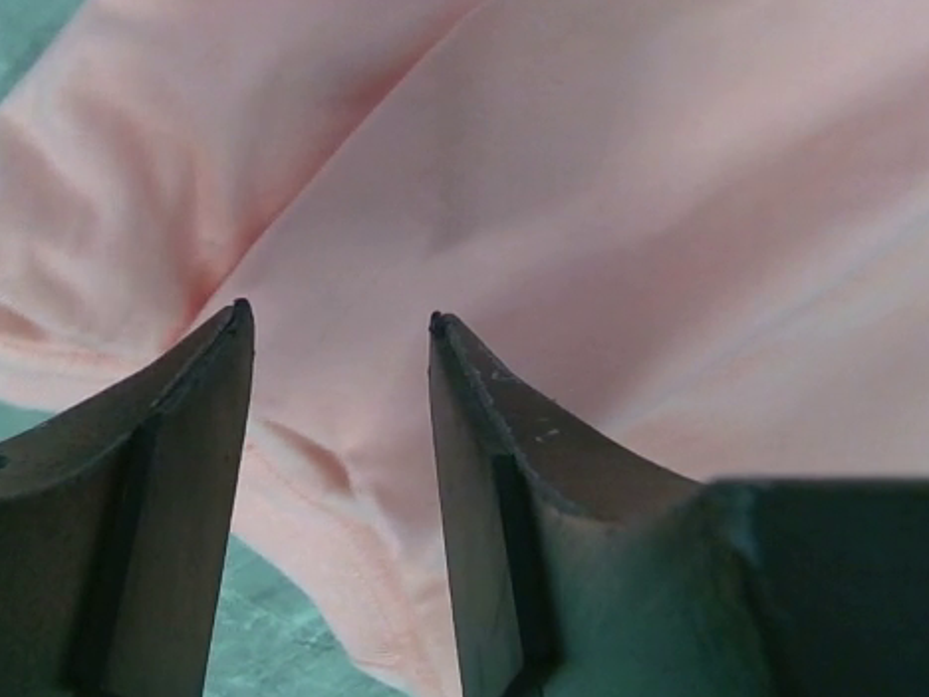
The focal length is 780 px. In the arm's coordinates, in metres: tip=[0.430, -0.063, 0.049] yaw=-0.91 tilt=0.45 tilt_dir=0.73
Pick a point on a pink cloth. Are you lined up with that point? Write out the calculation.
Pink cloth: at (604, 56)
Spot straight below the gripper: (348, 269)
Error right in the picture ≈ 0.052 m
Error up in the picture ≈ 0.047 m
Picture right, in the arm's axes = (cos(yaw), sin(yaw)) = (cos(-0.91), sin(-0.91)) = (0.614, -0.790)
Picture up, in the arm's axes = (-sin(yaw), cos(yaw)) = (0.790, 0.614)
Move = error right · picture right + error up · picture up = 0.052 · (0.614, -0.790) + 0.047 · (0.790, 0.614) = (0.069, -0.012) m
Target = tip + move = (0.430, -0.063) + (0.069, -0.012) = (0.499, -0.075) m
Distance to move = √(0.069² + (-0.012)²) = 0.070 m
Lined up (within 0.02 m)? 0.070 ≥ 0.02, so no
